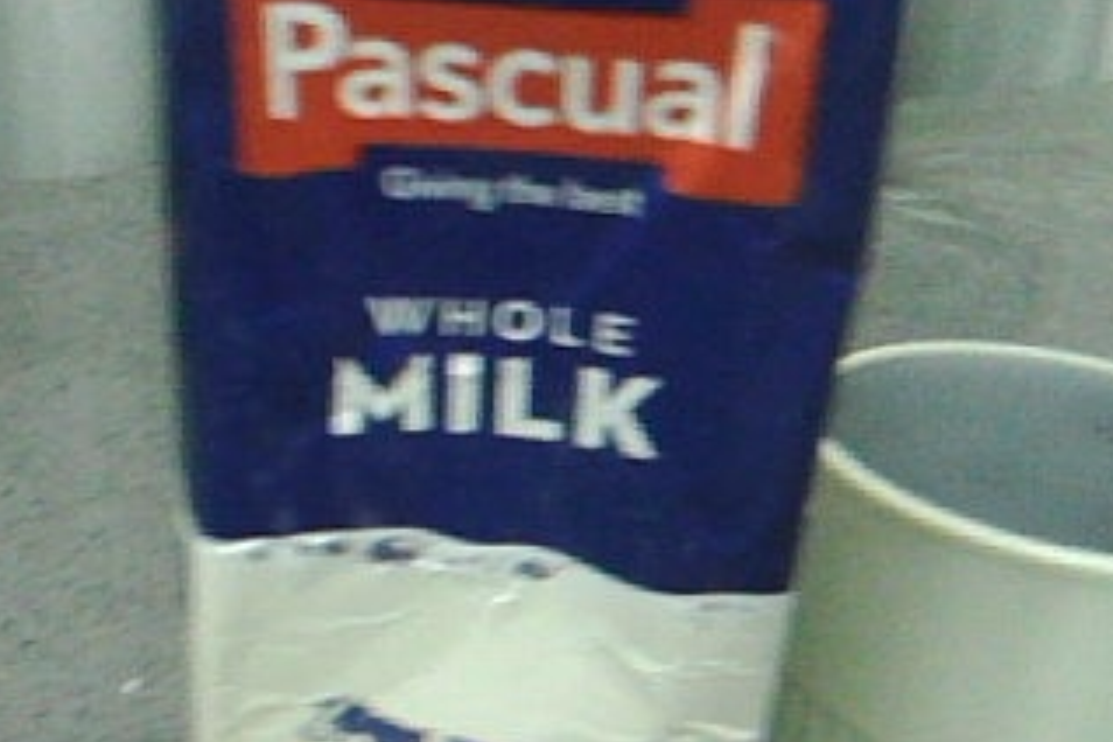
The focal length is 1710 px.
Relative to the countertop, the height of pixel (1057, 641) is 88 millimetres.
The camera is 210 millimetres above the countertop.
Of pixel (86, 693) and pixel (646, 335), pixel (646, 335) is higher.
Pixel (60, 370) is 0 millimetres above the countertop.
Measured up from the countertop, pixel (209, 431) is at 126 millimetres.
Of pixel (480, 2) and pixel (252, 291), pixel (252, 291) is lower.
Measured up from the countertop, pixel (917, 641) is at 82 millimetres.
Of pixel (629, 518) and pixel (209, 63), pixel (629, 518) is lower.
